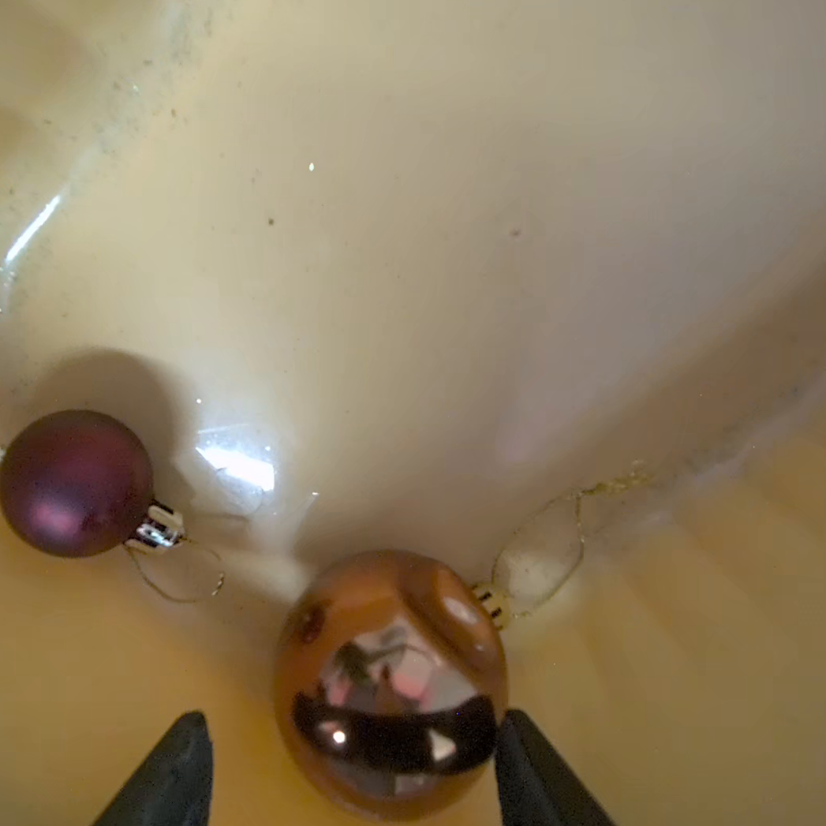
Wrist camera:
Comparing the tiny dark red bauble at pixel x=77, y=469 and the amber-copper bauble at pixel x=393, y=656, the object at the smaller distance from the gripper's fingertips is the amber-copper bauble.
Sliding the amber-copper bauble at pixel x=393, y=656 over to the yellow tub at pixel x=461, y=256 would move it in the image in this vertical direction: up.
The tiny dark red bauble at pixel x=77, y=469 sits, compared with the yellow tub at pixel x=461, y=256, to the left in the photo.
